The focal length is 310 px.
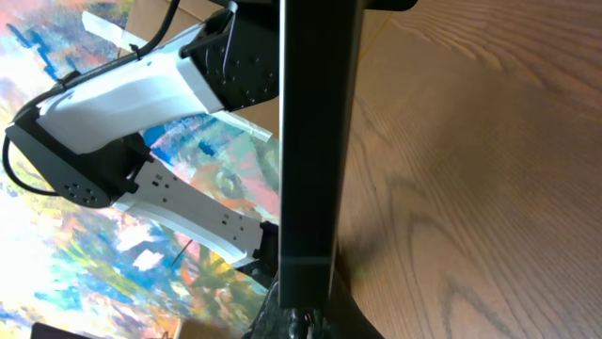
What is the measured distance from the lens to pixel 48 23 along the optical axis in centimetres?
80.1

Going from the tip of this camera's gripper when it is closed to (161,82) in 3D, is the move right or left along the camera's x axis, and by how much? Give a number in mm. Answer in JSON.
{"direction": "left", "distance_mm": 119}

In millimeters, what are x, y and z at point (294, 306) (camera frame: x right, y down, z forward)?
(-1, 29, 63)

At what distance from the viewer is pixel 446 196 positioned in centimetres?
38.4

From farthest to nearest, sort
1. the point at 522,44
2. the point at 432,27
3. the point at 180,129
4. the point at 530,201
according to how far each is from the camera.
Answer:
the point at 180,129 > the point at 432,27 > the point at 522,44 > the point at 530,201

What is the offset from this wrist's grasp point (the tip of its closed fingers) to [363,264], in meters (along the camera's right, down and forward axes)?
(0.101, 0.114, 0.375)

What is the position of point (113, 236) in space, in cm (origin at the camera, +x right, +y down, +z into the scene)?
(-75.0, 28.0, 122.8)

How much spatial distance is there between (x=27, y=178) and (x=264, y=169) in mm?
816

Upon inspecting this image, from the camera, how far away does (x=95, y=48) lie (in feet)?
2.756

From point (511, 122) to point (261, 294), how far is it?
4.500 ft

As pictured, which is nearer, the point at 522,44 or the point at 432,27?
the point at 522,44

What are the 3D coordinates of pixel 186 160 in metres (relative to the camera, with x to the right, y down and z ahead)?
(-0.381, -0.024, 1.042)

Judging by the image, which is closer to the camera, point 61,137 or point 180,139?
point 61,137

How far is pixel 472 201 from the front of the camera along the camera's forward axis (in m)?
0.348

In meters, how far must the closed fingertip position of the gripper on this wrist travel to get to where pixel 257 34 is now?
0.188

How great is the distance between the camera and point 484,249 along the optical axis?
31.0 cm

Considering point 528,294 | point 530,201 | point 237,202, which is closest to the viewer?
point 528,294

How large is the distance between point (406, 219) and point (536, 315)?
7.61 inches

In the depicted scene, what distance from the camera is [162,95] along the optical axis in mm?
273

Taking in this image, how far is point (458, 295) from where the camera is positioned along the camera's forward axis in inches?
12.35

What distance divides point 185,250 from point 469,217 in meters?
1.200

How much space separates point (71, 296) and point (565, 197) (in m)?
1.806

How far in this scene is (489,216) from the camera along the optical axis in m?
0.322

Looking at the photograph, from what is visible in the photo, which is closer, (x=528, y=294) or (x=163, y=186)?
(x=528, y=294)

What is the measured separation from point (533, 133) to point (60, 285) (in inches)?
69.84

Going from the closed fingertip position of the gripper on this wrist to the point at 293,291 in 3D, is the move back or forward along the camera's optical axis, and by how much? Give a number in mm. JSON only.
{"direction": "back", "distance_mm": 30}

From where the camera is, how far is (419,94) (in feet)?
1.757
